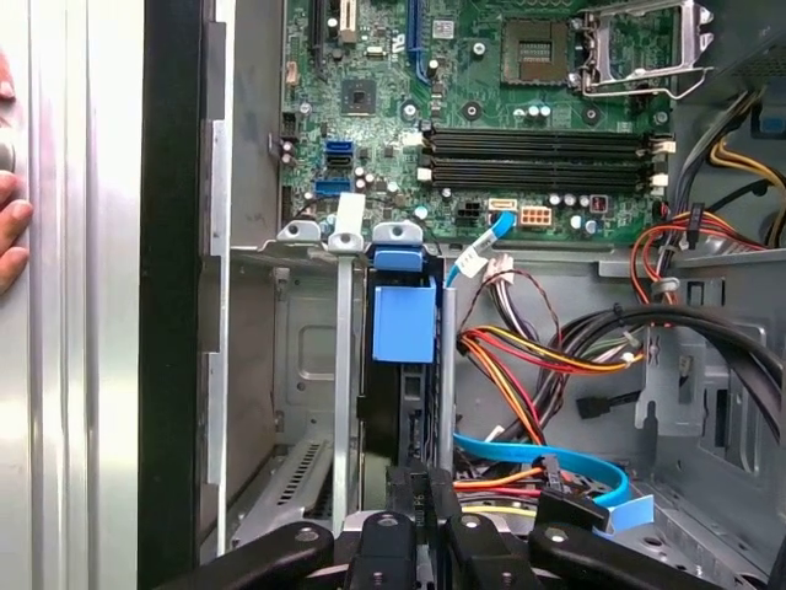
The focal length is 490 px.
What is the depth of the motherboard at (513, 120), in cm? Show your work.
True size ≈ 24.3 cm
Edge pixels: (283, 119), (670, 122)
Size in pixels = sqrt((670 - 283)^2 + (122 - 119)^2) = 387 px
Depth = focal length * true size / size in pixels = 490 * 24.3 / 387 = 30.8 cm
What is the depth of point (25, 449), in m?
0.34
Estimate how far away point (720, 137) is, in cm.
28.5
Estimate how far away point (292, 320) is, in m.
0.33
